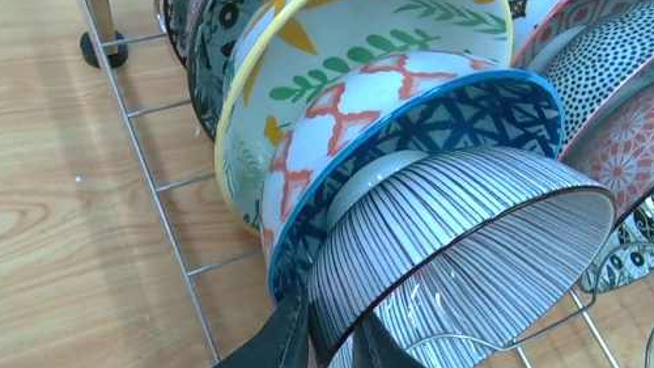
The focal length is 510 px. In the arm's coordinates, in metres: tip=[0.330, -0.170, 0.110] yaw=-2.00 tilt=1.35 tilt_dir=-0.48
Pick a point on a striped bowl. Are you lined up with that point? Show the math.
Striped bowl: pixel (403, 262)
Going straight down, the gripper lands at: (332, 311)
Error right in the picture ≈ 0.011 m
Error up in the picture ≈ 0.003 m
Picture right, in the arm's axes = (cos(yaw), sin(yaw)) = (cos(-2.00), sin(-2.00)) = (-0.416, -0.909)
Picture up, in the arm's axes = (-sin(yaw), cos(yaw)) = (0.909, -0.416)
Move = error right × picture right + error up × picture up = 0.011 × (-0.416, -0.909) + 0.003 × (0.909, -0.416) = (-0.002, -0.011) m
New position = tip + move = (0.330, -0.170) + (-0.002, -0.011) = (0.328, -0.181) m
Distance to move = √((-0.002)² + (-0.011)²) = 0.011 m
Lined up (within 0.02 m)? 0.011 < 0.02, so yes
